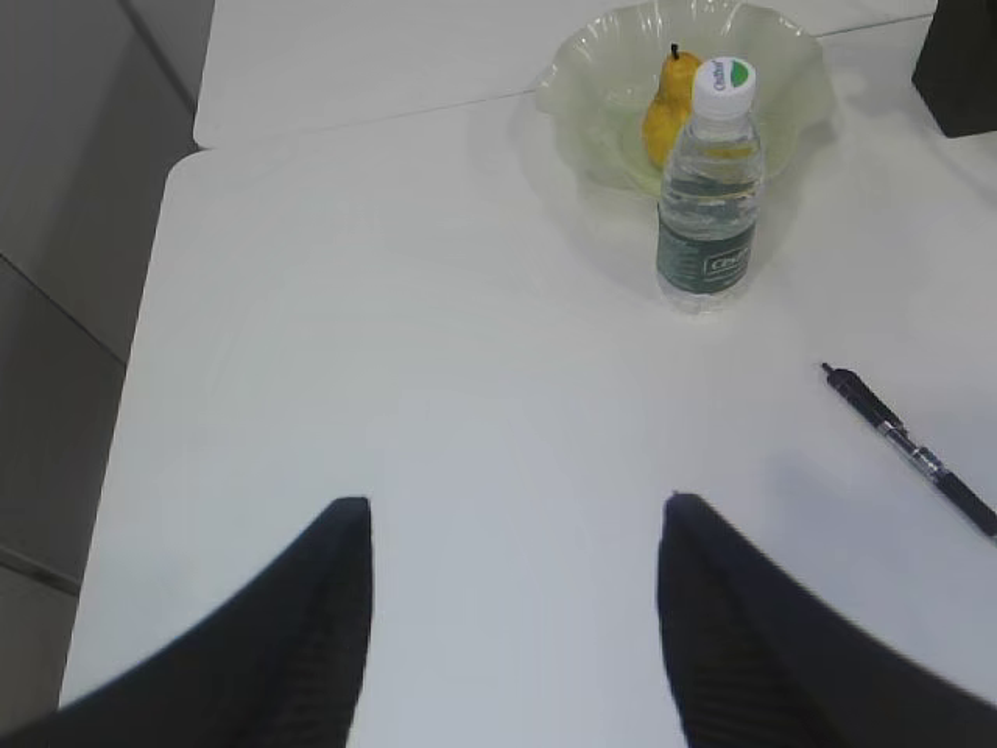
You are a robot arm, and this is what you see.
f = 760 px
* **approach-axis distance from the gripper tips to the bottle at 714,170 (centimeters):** 33.6
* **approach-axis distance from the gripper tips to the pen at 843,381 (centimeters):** 34.0
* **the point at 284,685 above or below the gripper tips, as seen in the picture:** below
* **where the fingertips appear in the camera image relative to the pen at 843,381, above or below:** below
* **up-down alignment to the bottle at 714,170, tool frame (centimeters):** up 1.1
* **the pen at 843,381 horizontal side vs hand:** right
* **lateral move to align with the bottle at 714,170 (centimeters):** right 11.5
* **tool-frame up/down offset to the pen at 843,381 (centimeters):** down 11.8
